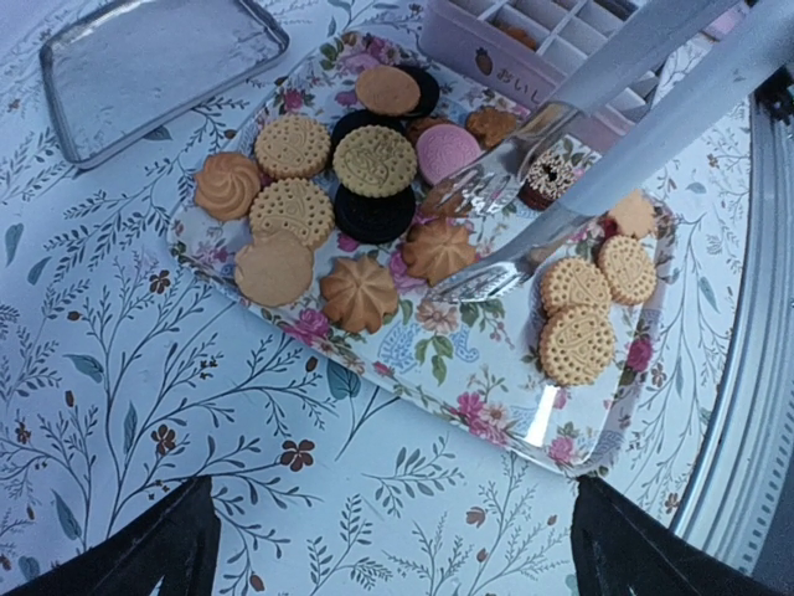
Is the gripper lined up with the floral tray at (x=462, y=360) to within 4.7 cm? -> no
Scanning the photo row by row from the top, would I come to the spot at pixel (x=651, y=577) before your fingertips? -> no
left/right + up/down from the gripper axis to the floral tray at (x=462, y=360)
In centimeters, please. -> right 3.7, down 4.7
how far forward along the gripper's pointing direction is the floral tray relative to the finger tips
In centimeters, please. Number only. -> 13.0
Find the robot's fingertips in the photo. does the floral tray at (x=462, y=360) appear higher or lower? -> higher
